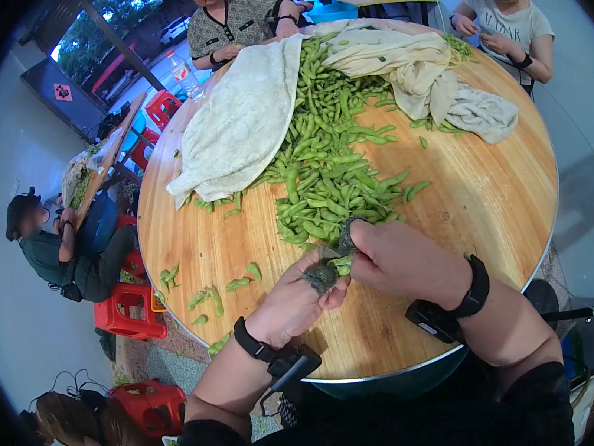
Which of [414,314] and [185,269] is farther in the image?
[185,269]

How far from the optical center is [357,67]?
1.054 feet

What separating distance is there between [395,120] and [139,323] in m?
1.686

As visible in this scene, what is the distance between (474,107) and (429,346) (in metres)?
0.393

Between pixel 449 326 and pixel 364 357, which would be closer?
pixel 449 326

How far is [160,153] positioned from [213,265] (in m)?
0.499

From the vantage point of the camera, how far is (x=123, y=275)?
1606 millimetres

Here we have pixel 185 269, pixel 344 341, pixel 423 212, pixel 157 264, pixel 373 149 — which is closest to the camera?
pixel 344 341

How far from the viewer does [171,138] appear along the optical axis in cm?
64.0

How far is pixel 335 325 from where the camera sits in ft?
0.895

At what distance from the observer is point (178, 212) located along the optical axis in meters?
0.471

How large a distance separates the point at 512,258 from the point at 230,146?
48.2 centimetres

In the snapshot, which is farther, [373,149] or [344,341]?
[373,149]

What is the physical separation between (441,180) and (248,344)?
35.2 centimetres

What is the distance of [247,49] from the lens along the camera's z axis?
0.382 metres

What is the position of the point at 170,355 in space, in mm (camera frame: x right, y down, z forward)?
(-877, 890, 1186)

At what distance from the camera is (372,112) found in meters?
0.390

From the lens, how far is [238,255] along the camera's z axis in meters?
0.365

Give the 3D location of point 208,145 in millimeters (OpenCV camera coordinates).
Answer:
(-161, -138, 371)

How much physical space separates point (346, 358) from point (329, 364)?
24 mm

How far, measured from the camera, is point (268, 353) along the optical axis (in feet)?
0.764

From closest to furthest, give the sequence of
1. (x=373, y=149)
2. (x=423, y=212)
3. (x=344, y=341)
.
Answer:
(x=344, y=341) < (x=423, y=212) < (x=373, y=149)

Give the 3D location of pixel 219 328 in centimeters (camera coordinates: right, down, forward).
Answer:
(-12.9, 17.1, 32.9)
